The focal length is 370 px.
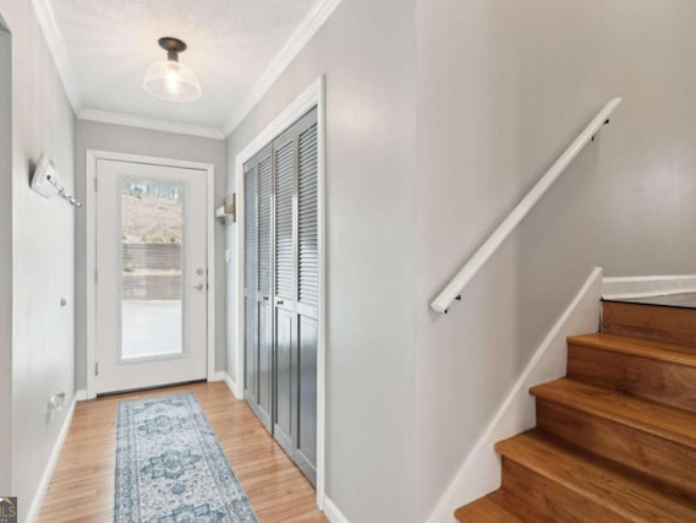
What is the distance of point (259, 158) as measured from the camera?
2873 millimetres

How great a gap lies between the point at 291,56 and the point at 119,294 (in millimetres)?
2580

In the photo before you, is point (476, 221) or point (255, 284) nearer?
point (476, 221)

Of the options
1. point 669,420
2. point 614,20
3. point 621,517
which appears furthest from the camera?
point 614,20

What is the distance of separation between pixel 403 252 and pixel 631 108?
164 centimetres

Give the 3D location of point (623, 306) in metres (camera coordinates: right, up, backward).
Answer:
(1.33, -0.22, -1.87)

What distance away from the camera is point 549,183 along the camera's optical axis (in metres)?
1.54

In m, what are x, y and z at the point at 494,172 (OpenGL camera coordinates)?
(0.57, 0.35, -1.48)

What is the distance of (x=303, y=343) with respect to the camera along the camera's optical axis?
2156mm

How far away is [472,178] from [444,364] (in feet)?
2.27

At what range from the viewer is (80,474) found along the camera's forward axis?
2.11 meters

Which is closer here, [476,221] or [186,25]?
[476,221]

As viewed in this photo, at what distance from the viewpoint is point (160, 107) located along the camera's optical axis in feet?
10.3

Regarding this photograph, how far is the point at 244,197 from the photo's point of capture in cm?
330

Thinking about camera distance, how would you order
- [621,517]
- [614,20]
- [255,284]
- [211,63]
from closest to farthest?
1. [621,517]
2. [614,20]
3. [211,63]
4. [255,284]

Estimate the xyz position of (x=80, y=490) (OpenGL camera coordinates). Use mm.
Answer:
(-1474, -1258, -1965)

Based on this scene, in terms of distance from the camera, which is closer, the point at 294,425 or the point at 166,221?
the point at 294,425

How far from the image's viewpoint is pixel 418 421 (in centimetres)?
128

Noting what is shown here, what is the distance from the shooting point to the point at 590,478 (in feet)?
4.20

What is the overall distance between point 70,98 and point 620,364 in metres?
3.91

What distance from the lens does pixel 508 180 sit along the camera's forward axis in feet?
5.00

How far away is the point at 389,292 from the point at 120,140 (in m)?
3.21

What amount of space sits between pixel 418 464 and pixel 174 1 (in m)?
2.35
